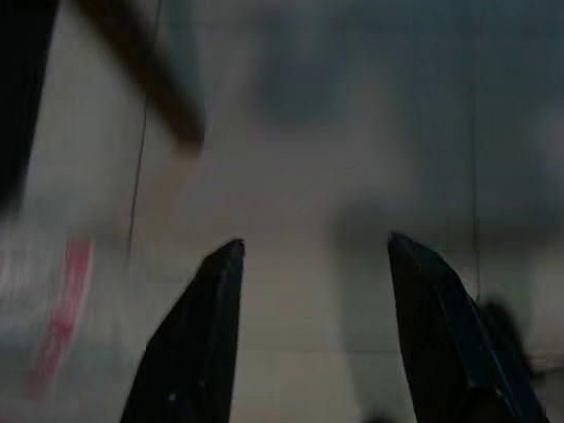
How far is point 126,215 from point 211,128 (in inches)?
7.73

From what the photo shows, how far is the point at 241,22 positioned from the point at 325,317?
0.556 metres

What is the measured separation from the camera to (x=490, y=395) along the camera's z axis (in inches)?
2.64

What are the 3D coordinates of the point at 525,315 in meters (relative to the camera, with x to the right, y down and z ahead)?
(0.375, 0.159, 0.666)

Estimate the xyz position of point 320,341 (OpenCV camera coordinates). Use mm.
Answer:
(58, 194, 649)

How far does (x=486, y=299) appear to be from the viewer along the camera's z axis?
26.12 inches

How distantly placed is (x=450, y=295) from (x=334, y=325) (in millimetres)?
593

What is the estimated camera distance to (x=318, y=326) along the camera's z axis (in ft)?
2.138

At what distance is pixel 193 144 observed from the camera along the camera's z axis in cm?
71.2

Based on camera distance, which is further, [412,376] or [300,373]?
[300,373]

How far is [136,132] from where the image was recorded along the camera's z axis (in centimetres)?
71.7

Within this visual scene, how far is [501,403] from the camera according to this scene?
2.63 inches

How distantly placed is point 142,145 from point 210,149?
111 millimetres

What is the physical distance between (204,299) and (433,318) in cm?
4.4

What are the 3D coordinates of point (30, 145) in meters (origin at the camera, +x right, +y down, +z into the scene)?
(-0.405, -0.107, 0.697)

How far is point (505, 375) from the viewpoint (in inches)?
2.65

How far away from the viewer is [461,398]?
0.070m

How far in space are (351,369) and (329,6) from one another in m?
0.653

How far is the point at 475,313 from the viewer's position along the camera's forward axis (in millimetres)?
79
